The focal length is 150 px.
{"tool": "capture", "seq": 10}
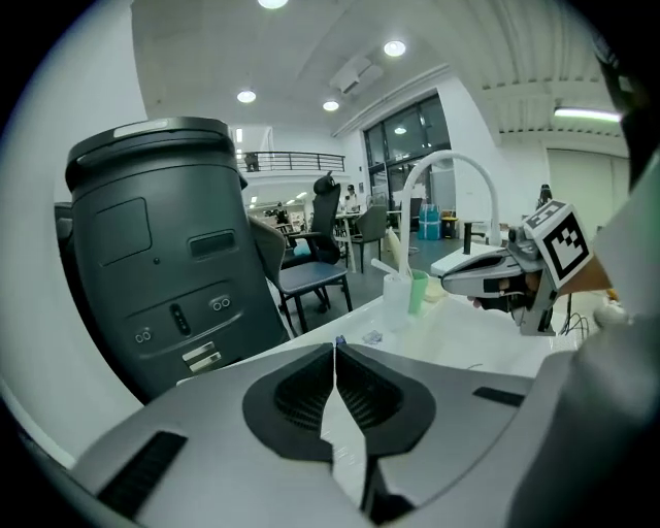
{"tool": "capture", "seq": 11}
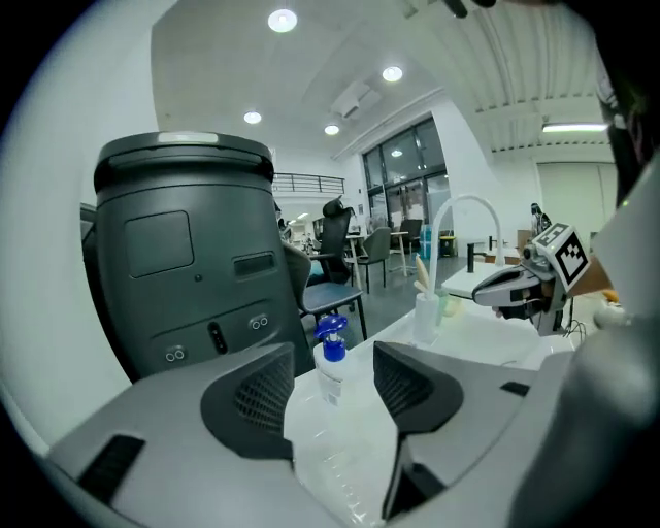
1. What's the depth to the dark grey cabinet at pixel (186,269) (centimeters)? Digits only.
27.4
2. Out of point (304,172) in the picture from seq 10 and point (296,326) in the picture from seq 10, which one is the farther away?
point (304,172) in the picture from seq 10
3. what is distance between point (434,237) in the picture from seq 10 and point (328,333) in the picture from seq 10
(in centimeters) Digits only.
410.0
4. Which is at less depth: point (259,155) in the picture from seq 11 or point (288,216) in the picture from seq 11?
point (259,155) in the picture from seq 11
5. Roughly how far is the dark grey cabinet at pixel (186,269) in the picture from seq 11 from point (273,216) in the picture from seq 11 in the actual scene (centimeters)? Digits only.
30.1
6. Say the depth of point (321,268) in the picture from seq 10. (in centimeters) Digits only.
97.8
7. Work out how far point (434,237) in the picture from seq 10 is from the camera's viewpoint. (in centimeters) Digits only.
340.5
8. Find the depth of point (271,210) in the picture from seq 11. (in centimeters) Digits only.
46.9
